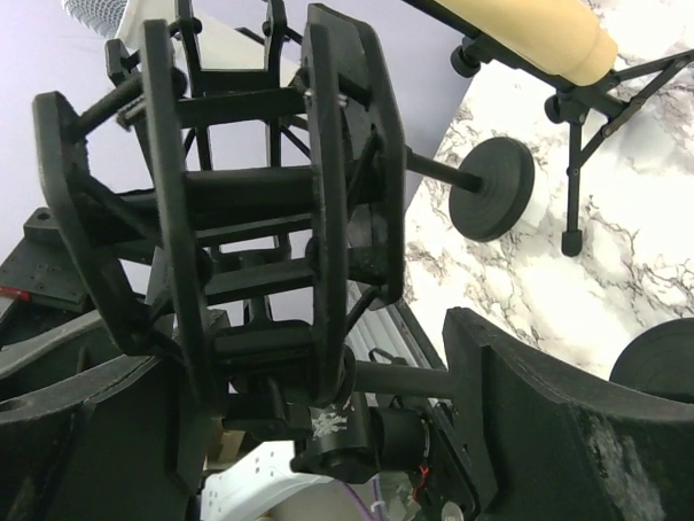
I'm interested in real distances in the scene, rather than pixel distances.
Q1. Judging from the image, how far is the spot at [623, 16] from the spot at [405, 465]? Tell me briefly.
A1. 45.4 cm or so.

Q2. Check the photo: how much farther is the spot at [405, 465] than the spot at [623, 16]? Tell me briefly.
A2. Looks like 8.6 cm.

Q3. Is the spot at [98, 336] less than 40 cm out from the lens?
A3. Yes.

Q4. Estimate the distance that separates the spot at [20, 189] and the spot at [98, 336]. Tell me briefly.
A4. Around 42.7 cm, point to point.

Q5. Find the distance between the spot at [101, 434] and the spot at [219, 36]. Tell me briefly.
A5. Best guess: 27.1 cm.

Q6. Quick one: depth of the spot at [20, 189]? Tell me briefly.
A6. Around 51.7 cm.

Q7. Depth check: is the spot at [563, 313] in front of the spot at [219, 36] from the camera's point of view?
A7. No.

